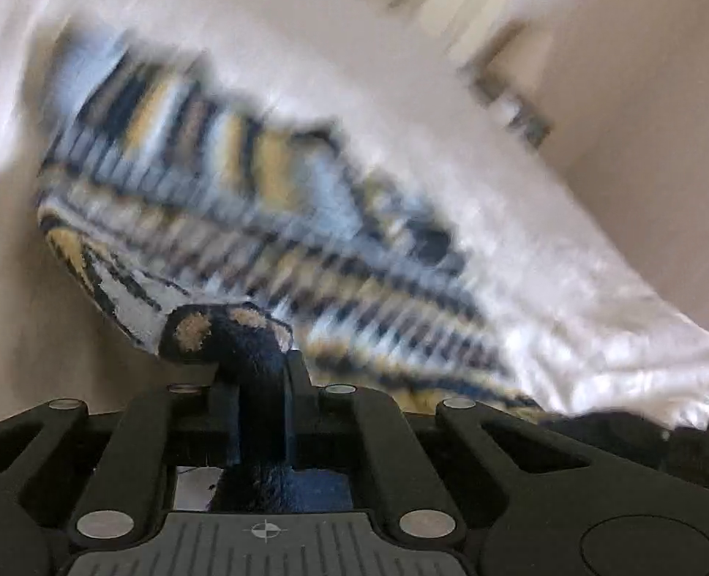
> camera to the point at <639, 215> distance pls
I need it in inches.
75.0 inches
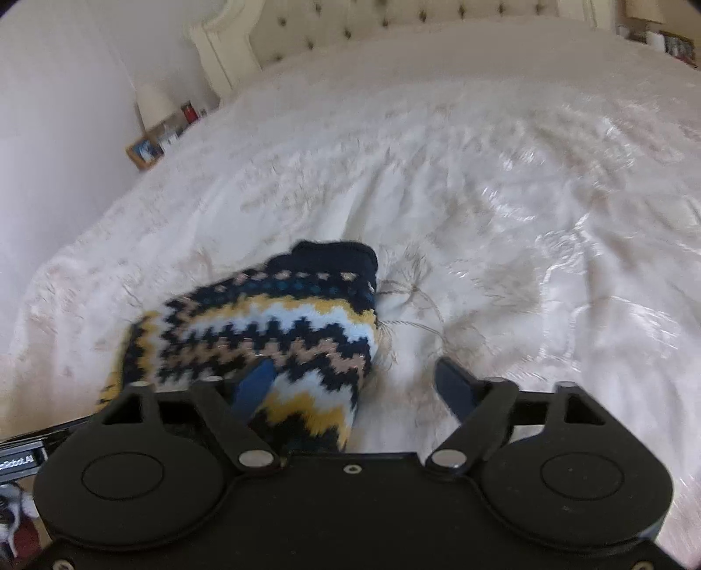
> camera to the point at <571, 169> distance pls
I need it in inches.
9.8 inches
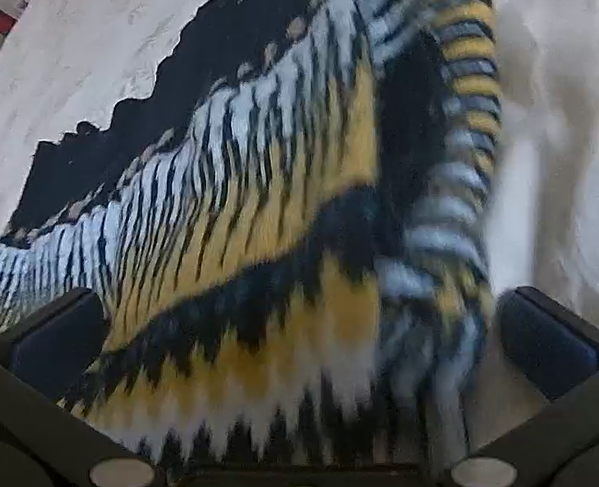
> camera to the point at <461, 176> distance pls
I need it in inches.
5.4 inches
